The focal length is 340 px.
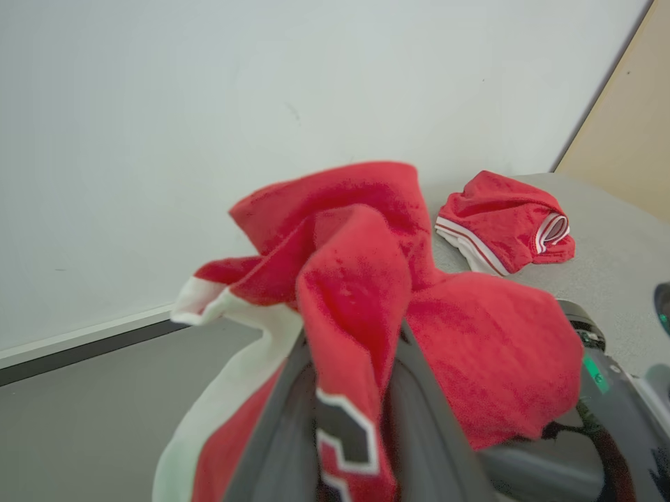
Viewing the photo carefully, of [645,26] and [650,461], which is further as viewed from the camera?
[645,26]

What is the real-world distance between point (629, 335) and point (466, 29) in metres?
0.645

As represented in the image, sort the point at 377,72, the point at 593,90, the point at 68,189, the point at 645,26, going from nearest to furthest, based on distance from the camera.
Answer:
the point at 68,189 → the point at 377,72 → the point at 645,26 → the point at 593,90

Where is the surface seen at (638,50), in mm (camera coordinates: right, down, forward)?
(1049, -699, 1119)

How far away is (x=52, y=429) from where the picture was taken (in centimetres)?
48.4

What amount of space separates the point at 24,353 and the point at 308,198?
2.084 feet

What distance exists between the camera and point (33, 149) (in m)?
0.391

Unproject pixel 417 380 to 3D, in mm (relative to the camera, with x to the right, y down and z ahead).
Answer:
(17, 27, 68)

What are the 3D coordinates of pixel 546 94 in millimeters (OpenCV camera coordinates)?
(666, -496, 1055)

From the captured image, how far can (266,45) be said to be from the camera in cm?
48.8

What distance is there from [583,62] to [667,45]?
0.288 meters

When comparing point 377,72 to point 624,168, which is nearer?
point 377,72

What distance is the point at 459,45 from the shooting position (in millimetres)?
714

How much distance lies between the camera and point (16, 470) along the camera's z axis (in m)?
0.429

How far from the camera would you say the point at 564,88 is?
3.636 ft

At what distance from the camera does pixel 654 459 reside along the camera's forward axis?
0.108 meters

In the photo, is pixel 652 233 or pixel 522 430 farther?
pixel 652 233

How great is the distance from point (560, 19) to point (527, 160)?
0.498 meters

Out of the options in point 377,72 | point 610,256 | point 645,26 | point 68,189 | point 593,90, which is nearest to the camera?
point 68,189

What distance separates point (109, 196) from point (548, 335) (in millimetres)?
532

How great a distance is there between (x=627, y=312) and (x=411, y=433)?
0.538 meters

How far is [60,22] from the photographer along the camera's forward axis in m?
0.348

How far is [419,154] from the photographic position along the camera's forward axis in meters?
0.841
